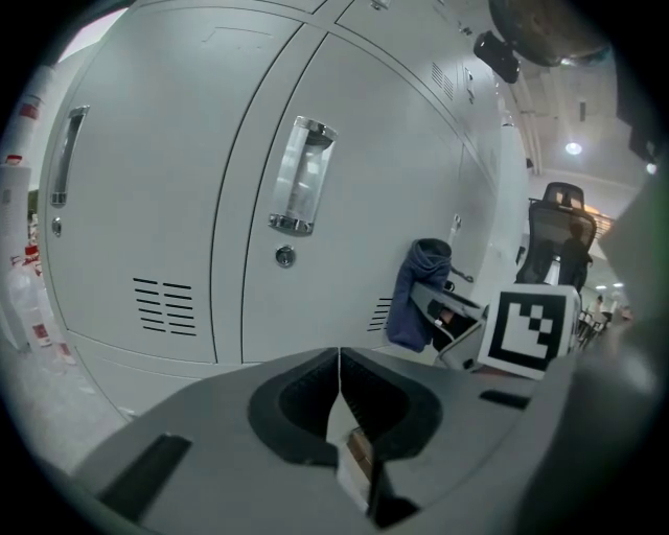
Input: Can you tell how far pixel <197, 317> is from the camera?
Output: Its depth is about 121 mm.
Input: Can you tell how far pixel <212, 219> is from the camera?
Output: Its depth is about 107 mm.
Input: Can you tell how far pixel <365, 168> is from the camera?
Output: Its depth is about 148 mm.
